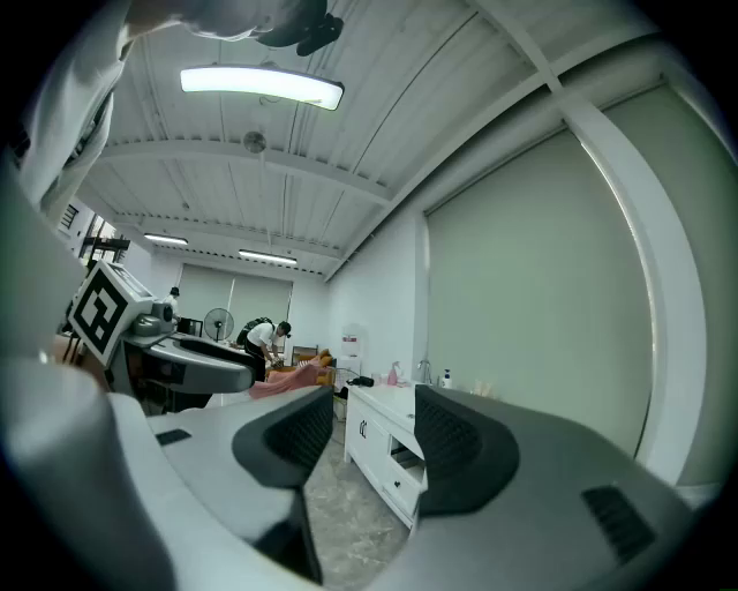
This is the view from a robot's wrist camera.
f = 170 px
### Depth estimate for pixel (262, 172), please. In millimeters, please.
Maybe 1559mm.

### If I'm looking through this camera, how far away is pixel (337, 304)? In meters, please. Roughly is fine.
4.15m, roughly.

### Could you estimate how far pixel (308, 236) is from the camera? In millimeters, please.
Its depth is about 3191mm.

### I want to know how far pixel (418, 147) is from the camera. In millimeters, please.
Approximately 1334mm.

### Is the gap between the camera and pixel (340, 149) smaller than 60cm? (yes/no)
no

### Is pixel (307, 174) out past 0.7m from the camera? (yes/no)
yes

